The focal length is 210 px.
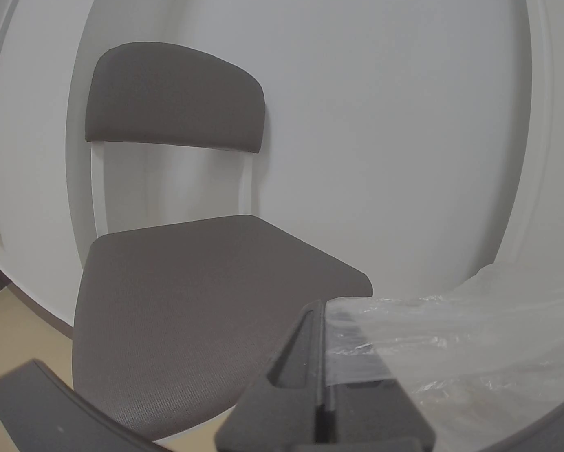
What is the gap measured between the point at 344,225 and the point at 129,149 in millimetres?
639

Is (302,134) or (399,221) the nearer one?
(302,134)

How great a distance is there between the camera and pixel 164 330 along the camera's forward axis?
0.193 m

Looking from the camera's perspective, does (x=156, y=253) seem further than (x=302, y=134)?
No

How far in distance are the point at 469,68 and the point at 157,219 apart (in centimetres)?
115.1

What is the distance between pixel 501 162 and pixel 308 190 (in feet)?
2.498

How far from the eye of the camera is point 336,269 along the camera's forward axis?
336mm

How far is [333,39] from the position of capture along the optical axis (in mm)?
426

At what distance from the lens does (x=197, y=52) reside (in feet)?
1.157

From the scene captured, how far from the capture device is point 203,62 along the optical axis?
36.3cm

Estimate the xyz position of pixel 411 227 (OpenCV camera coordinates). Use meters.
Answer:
(0.427, 0.014, 0.617)

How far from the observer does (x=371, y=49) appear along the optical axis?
1.395 ft

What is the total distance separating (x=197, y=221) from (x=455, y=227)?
32.69 inches

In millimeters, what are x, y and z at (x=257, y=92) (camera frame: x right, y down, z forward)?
(-72, -322, 458)

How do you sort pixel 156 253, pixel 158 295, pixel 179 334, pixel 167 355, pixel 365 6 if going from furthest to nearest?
pixel 365 6, pixel 156 253, pixel 158 295, pixel 179 334, pixel 167 355

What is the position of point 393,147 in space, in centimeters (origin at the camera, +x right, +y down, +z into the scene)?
(31.9, -22.5, 52.8)

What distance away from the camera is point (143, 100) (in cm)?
31.6

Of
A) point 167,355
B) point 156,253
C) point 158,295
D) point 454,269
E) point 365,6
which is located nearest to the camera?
point 167,355

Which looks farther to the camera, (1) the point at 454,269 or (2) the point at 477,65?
(1) the point at 454,269

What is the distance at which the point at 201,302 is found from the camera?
239 millimetres

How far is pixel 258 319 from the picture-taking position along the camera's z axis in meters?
0.227

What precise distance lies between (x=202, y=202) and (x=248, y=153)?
0.207m

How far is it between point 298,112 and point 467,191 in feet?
2.122
